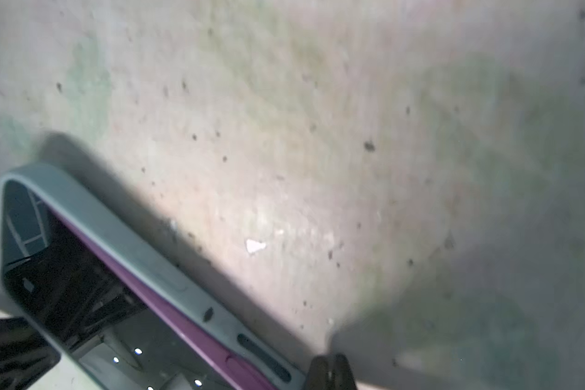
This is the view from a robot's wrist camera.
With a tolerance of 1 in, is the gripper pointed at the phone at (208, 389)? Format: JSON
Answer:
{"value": false}
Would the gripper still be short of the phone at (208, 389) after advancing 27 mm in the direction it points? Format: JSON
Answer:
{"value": false}
